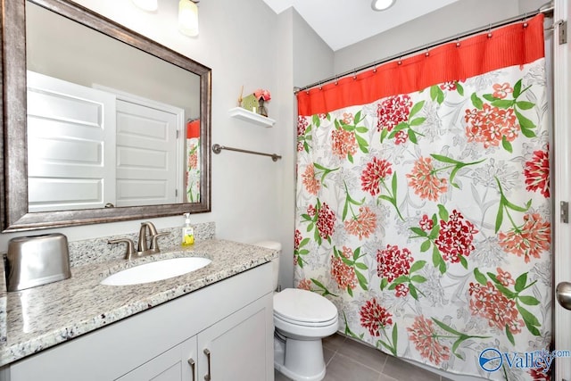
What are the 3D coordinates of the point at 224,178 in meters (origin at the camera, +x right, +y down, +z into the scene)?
(-0.41, -0.08, 1.55)

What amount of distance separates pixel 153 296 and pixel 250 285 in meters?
0.43

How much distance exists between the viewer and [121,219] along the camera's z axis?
1.06 meters

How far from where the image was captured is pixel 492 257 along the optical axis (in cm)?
121

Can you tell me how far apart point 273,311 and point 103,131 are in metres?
1.22

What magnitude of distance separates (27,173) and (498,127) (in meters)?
2.11

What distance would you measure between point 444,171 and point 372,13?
5.00ft

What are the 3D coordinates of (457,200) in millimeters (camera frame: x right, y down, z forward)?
(976, 56, 1300)

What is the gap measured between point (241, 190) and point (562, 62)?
5.87 ft

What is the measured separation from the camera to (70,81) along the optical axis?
3.06 feet

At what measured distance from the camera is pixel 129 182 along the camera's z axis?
111cm

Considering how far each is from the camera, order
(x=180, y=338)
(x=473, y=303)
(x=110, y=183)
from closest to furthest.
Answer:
(x=180, y=338)
(x=110, y=183)
(x=473, y=303)

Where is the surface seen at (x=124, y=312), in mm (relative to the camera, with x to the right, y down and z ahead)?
(-438, 332, 622)

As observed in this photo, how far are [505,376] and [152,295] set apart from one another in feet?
5.87

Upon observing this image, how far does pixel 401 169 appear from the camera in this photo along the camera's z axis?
4.81ft

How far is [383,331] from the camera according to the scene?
1.55m

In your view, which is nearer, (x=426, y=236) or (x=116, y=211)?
(x=116, y=211)

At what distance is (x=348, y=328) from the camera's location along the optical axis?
1697 millimetres

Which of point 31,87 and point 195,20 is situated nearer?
point 31,87

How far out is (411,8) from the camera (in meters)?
1.90

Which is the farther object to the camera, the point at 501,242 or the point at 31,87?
the point at 501,242

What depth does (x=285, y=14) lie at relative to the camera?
76.2 inches

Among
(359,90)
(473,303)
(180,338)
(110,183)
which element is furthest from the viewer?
(359,90)
